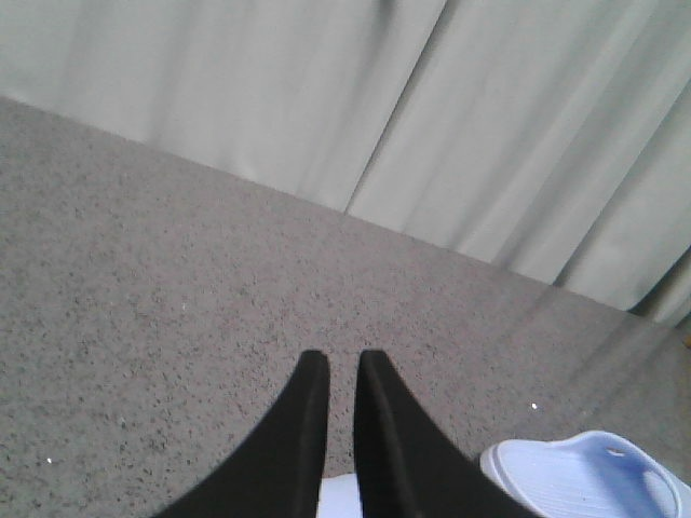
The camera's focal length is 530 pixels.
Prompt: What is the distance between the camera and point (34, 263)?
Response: Approx. 37.1 centimeters

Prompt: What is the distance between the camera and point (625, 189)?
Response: Approx. 81.9 centimeters

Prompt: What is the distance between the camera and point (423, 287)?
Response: Approx. 63.2 centimeters

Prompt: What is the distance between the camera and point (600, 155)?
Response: Approx. 75.6 centimeters

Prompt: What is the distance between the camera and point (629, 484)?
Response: Approx. 42.9 centimeters

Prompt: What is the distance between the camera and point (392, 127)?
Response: Approx. 66.5 centimeters

